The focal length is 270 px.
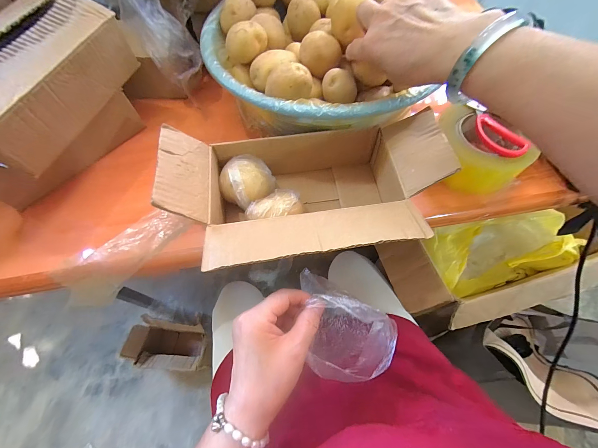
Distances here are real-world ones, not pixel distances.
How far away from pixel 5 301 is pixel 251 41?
129.8cm

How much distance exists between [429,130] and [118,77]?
40.2 centimetres

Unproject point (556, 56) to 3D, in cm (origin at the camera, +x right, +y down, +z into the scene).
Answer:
(17.1, -11.2, 18.1)

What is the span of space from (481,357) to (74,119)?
726mm

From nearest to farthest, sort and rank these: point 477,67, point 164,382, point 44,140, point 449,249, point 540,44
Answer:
1. point 540,44
2. point 477,67
3. point 44,140
4. point 449,249
5. point 164,382

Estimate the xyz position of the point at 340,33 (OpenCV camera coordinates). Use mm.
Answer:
(51, -235, 336)

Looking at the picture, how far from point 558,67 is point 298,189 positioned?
0.262 metres

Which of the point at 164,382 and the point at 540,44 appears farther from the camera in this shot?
the point at 164,382

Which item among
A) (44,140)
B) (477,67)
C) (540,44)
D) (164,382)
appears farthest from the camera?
(164,382)

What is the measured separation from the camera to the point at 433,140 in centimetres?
29.3

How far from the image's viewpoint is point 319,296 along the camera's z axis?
0.257m

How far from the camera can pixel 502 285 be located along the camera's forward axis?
0.518 m

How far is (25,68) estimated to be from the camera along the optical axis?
28.1 centimetres

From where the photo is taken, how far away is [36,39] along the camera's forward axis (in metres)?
0.298

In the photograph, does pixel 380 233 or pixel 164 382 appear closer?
pixel 380 233

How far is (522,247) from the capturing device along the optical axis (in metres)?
0.556

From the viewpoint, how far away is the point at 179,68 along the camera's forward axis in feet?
1.353

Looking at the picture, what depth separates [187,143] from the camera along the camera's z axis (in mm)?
299

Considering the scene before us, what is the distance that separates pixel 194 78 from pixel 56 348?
109.5cm

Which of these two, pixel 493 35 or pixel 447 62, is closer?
pixel 493 35

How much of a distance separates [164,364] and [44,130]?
2.400ft

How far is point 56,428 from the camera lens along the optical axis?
2.747 feet

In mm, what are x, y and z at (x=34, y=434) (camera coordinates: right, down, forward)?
(-813, 647, 837)
